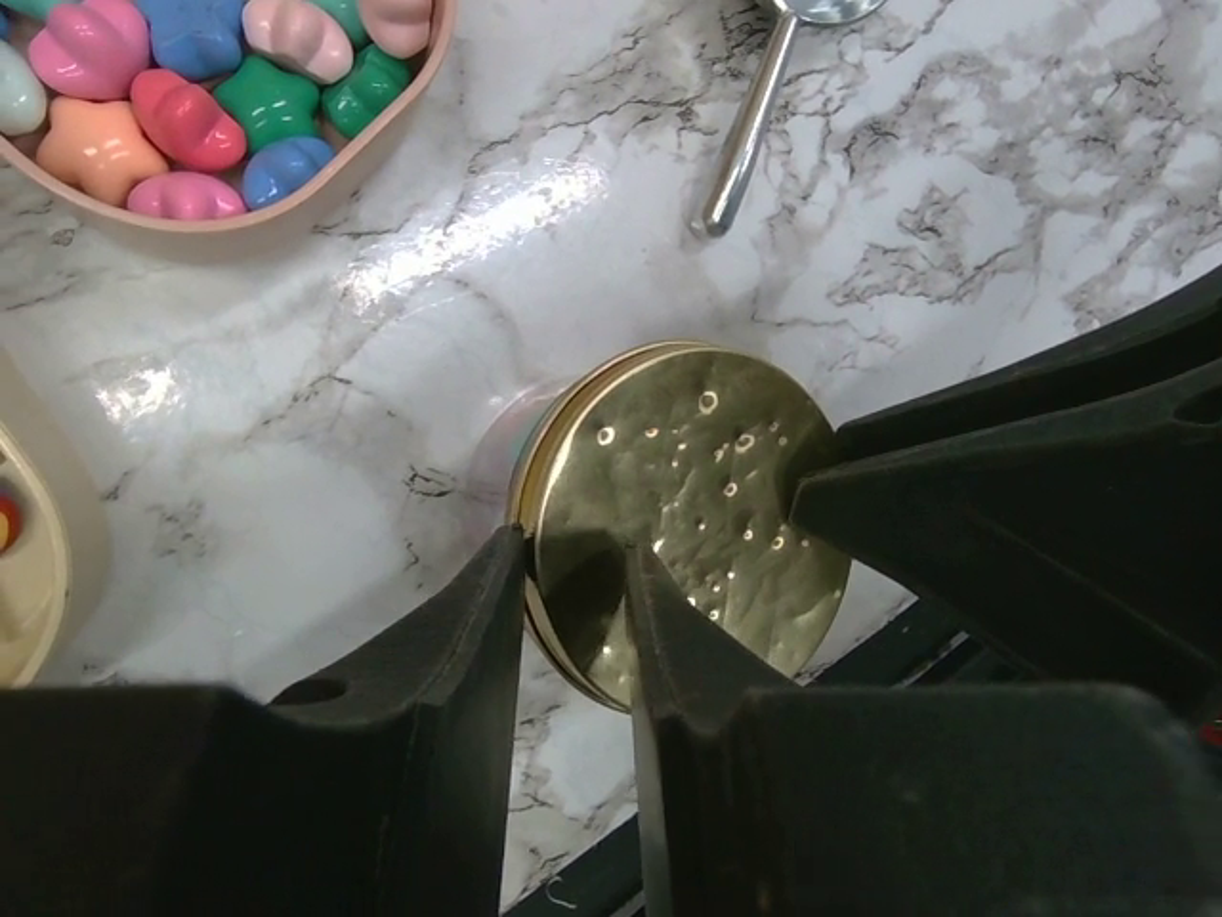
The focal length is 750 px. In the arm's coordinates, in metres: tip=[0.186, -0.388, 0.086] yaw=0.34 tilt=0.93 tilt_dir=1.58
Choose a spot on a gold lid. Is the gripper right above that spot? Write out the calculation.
Gold lid: pixel (676, 449)
Where the gripper would land: (583, 561)
Offset right in the image ≈ 0.022 m
Offset up in the image ≈ 0.022 m
Image right, in the arm's axes = (cos(yaw), sin(yaw)) = (cos(0.34), sin(0.34)) = (0.943, 0.333)
Image up, in the arm's axes = (-sin(yaw), cos(yaw)) = (-0.333, 0.943)
Move = offset right × image right + offset up × image up = 0.022 × (0.943, 0.333) + 0.022 × (-0.333, 0.943) = (0.013, 0.028) m
Goal = tip + move = (0.186, -0.388) + (0.013, 0.028) = (0.199, -0.360) m
Length of the move = √(0.013² + 0.028²) = 0.031 m
Lined up (within 0.02 m)? 0.031 ≥ 0.02, so no
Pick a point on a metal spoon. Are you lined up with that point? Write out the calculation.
Metal spoon: pixel (745, 142)
Where the gripper would land: (583, 561)
Offset right in the image ≈ 0.068 m
Offset up in the image ≈ 0.113 m
Image right, in the arm's axes = (cos(yaw), sin(yaw)) = (cos(0.34), sin(0.34)) = (0.943, 0.333)
Image up, in the arm's axes = (-sin(yaw), cos(yaw)) = (-0.333, 0.943)
Move = offset right × image right + offset up × image up = 0.068 × (0.943, 0.333) + 0.113 × (-0.333, 0.943) = (0.026, 0.129) m
Goal = tip + move = (0.186, -0.388) + (0.026, 0.129) = (0.212, -0.259) m
Length of the move = √(0.026² + 0.129²) = 0.132 m
Lined up (within 0.02 m)? 0.132 ≥ 0.02, so no
